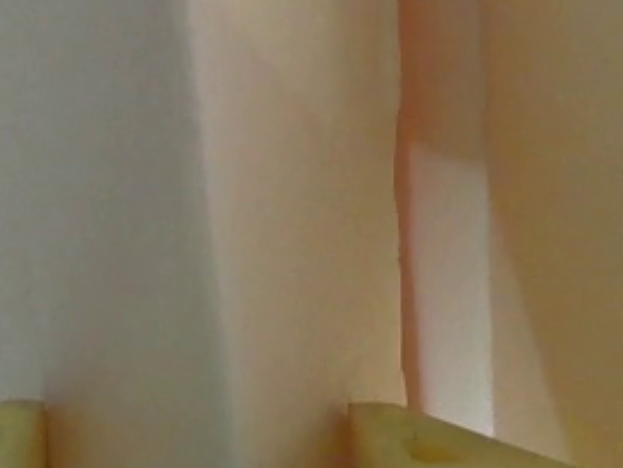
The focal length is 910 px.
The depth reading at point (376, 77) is 0.088 metres.
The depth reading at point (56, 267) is 0.084 metres.
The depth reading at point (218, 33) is 0.070 metres.
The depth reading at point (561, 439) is 0.090 metres.
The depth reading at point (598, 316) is 0.084 metres.
